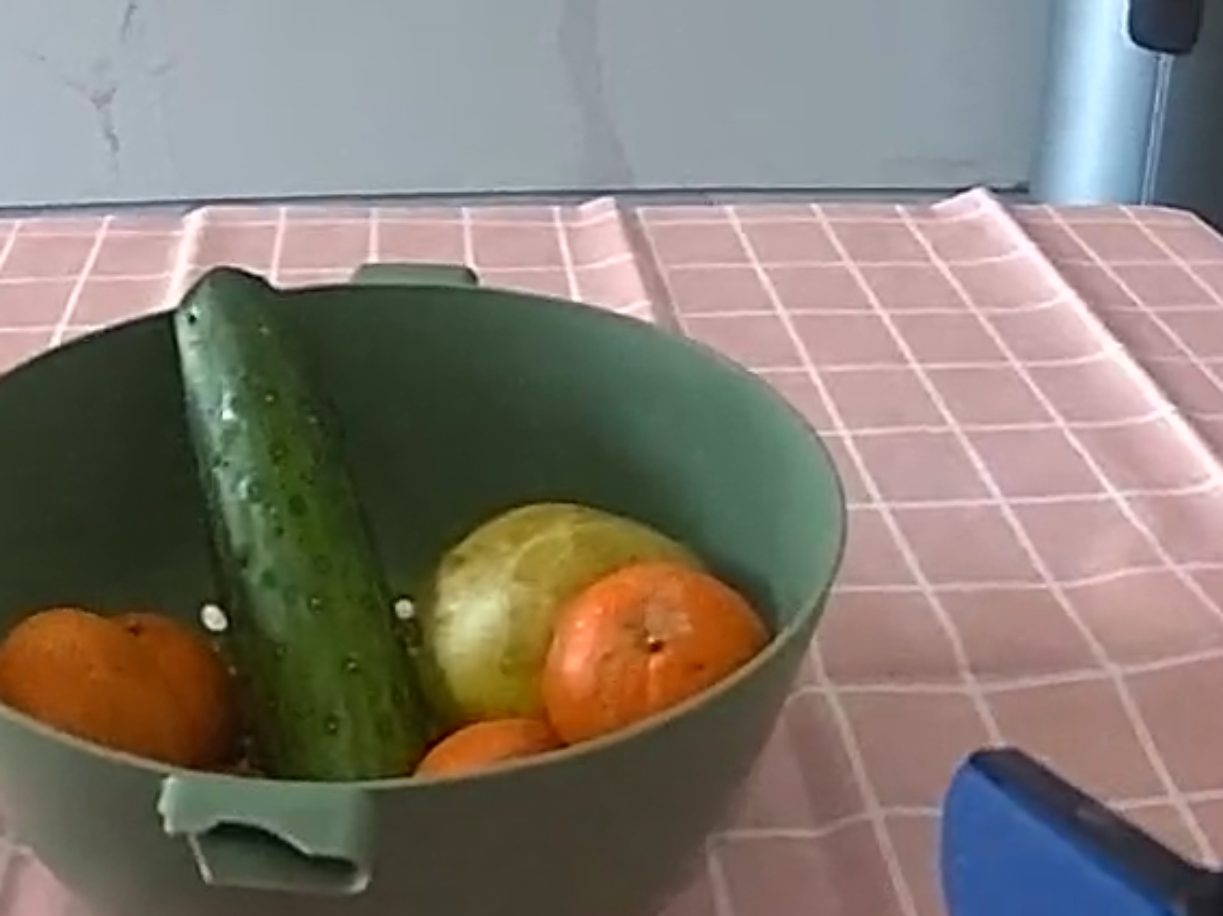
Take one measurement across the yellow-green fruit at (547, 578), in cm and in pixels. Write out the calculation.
Physical size ~ 5.2 cm
Endpoints: (435, 688), (613, 515)
Apparent size = sqrt((613 - 435)**2 + (688 - 515)**2) = 248 px
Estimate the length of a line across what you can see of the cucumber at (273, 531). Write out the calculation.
Physical size ~ 3.4 cm
Endpoints: (212, 547), (362, 509)
Apparent size = sqrt((362 - 212)**2 + (547 - 509)**2) = 155 px
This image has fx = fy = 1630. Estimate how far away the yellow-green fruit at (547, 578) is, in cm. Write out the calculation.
Distance from the camera = focal length * physical size / apparent size = 1630 * 5.2 / 248 = 34.2 cm
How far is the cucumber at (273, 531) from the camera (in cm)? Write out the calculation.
Distance from the camera = focal length * physical size / apparent size = 1630 * 3.4 / 155 = 35.8 cm
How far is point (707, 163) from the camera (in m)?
1.864
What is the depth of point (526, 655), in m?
0.324
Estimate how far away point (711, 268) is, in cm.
62.5
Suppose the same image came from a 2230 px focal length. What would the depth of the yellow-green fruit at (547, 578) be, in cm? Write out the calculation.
Distance from the camera = focal length * physical size / apparent size = 2230 * 5.2 / 248 = 46.8 cm
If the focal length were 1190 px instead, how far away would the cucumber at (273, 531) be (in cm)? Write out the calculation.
Distance from the camera = focal length * physical size / apparent size = 1190 * 3.4 / 155 = 26.1 cm
